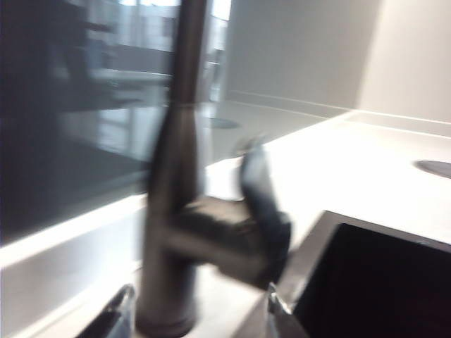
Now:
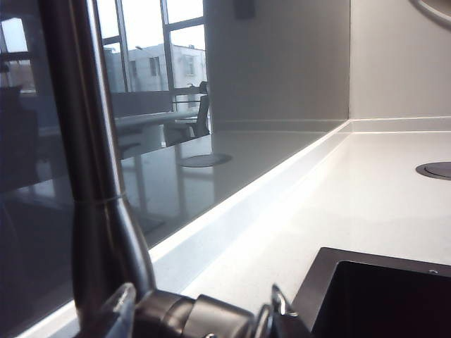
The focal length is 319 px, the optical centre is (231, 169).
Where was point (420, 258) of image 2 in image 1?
[413, 232]
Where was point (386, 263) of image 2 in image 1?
[383, 230]
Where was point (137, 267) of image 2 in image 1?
[198, 170]
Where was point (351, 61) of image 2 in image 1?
[370, 51]
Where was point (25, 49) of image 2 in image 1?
out of view
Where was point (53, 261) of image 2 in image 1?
[101, 165]
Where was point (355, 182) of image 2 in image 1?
[357, 164]
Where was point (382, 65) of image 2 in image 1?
[399, 61]
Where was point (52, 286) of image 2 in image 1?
[97, 187]
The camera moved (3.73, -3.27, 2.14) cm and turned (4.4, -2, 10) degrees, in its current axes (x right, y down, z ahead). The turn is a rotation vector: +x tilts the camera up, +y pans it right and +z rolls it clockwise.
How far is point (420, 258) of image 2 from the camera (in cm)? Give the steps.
Match in image 1: (413, 232)
Lens distortion: small
Corrected for the turn = (413, 232) rotated by (-4.4, 2, -10) degrees = (442, 224)
Parallax in y = 224 - 258 = -34 px
Pixels from centre = 224 - 169 = 55 px
Depth = (focal length * move down - pixels from centre * move ahead) / parallax = (319 * (-3.27) - 55 * 2.14) / (-34) = (-1043.13 - 117.7) / (-34) = -1160.83 / (-34) = 34.1 cm
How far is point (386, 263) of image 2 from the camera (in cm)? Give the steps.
Match in image 1: (383, 230)
Lens distortion: small
Corrected for the turn = (383, 230) rotated by (-4.4, 2, -10) degrees = (410, 228)
Parallax in y = 228 - 263 = -35 px
Pixels from centre = 228 - 169 = 59 px
Depth = (focal length * move down - pixels from centre * move ahead) / parallax = (319 * (-3.27) - 59 * 2.14) / (-35) = (-1043.13 - 126.26) / (-35) = -1169.39 / (-35) = 33.4 cm
